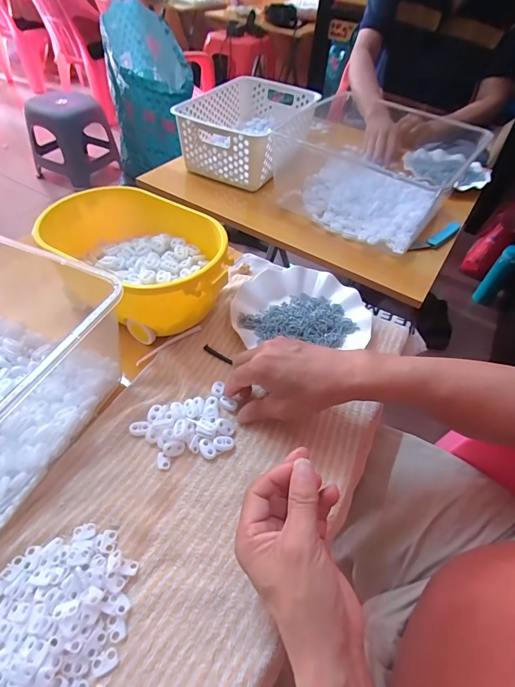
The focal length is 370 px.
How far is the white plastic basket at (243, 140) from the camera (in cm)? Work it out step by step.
Edge pixels: (171, 108), (304, 108)
Actual span ≈ 28.5 cm
Span in pixels = 304 - 171 = 133 px
Depth = focal length × actual span / span in pixels = 370 × 28.5 / 133 = 79.3 cm
